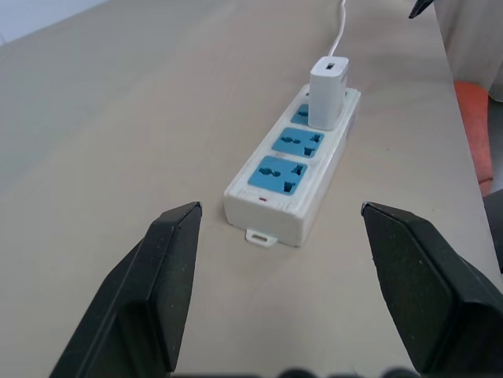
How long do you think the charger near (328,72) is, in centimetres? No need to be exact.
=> 6 centimeters.
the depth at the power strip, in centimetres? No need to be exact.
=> 20 centimeters.
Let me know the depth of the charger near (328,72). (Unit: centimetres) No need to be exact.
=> 22 centimeters.
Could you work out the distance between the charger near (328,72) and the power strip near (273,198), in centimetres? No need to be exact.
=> 10 centimeters.
